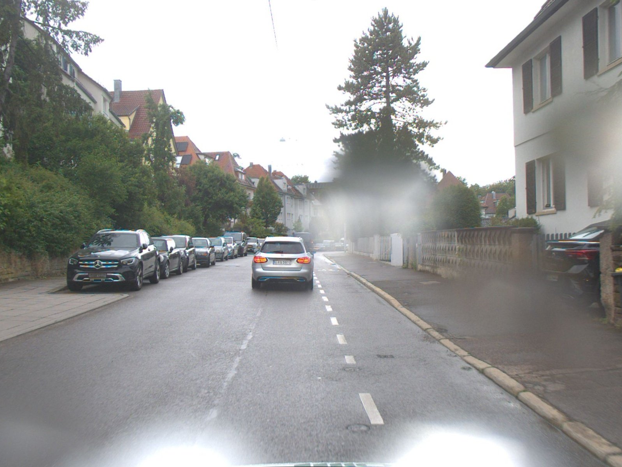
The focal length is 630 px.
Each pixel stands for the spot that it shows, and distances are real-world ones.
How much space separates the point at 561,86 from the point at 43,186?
17954 millimetres

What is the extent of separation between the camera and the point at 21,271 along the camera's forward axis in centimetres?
1900

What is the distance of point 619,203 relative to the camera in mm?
8168

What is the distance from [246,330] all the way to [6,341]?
3.53 metres

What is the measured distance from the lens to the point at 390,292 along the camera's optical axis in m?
16.0

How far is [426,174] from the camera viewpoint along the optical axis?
47642mm

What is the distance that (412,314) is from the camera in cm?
1212

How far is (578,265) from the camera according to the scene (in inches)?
397

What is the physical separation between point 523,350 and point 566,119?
11.7 m

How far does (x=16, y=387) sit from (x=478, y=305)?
9.00 m

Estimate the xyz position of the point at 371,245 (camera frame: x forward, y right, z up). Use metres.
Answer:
(41.56, 4.00, -0.77)

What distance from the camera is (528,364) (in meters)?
7.03

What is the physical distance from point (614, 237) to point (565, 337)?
68.2 inches

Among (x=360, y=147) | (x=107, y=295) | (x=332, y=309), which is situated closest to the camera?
(x=332, y=309)

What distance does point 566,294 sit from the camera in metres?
10.3

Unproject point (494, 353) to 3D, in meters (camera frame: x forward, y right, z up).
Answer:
(7.91, 2.31, -1.44)

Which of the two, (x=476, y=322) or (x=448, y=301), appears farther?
(x=448, y=301)

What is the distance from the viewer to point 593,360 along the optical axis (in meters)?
7.01

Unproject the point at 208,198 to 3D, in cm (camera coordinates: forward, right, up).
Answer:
(6294, -1029, 335)

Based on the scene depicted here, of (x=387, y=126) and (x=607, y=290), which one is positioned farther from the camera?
(x=387, y=126)

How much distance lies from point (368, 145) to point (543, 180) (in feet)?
77.6

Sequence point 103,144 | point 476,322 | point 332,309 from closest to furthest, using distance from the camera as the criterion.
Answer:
point 476,322
point 332,309
point 103,144

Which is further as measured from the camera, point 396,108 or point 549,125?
point 396,108
